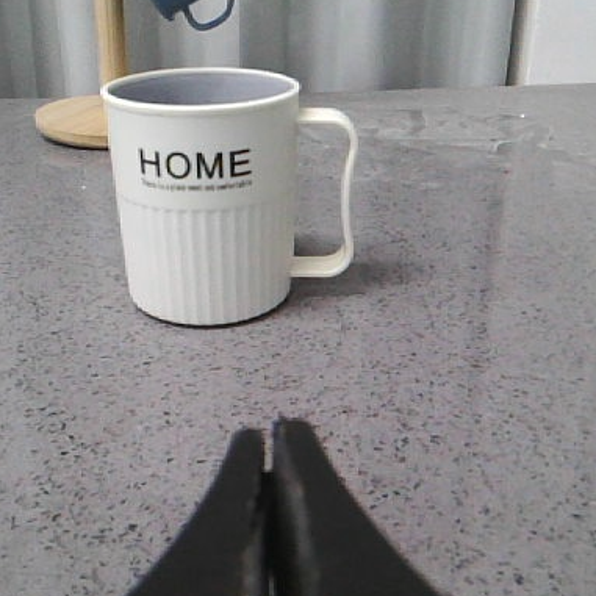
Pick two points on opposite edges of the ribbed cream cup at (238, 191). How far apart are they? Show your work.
Physical size ≈ 11.7 cm
Endpoints: (223, 68), (254, 316)
Size in the image = √((254 - 223)² + (316 - 68)²) = 250 px
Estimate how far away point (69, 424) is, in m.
0.27
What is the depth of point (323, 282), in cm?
37.5
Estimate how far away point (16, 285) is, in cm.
37.3
